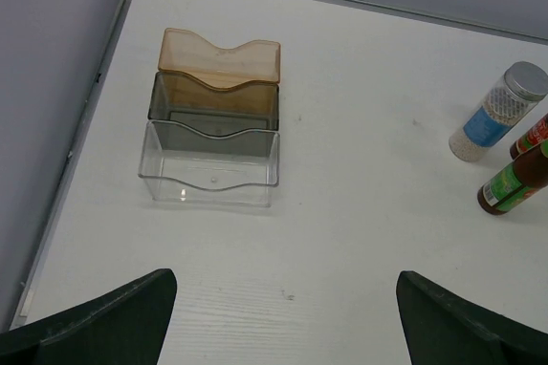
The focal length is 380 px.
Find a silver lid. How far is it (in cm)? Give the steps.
Pixel: (526, 78)
Edge pixels: (512, 66), (543, 97)
Span in the image = sqrt((543 - 512)^2 + (97 - 66)^2) = 44 px
Physical span ≈ 5.4 cm
Depth = focal length * physical span / span in the image = 380 * 5.4 / 44 = 46.6 cm
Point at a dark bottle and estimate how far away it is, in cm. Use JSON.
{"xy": [537, 168], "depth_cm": 45.5}
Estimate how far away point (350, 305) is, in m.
0.462
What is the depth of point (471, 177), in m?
0.571
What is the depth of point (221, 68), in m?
0.523
